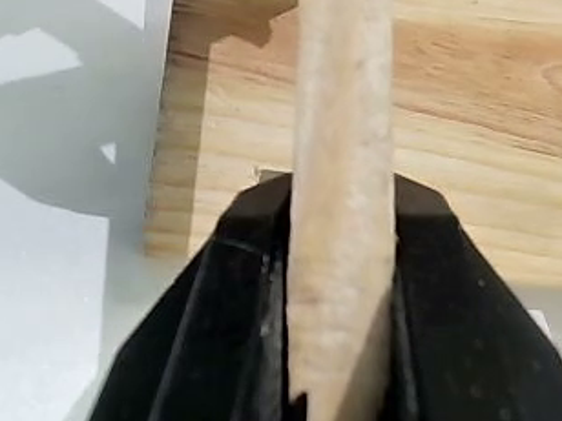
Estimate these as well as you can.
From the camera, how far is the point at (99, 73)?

0.221 meters

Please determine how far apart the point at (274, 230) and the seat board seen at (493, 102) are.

0.137 meters

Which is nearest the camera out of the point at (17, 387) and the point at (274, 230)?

the point at (274, 230)

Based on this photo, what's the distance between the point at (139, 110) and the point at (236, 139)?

0.071 meters

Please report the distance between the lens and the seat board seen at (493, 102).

0.181 meters

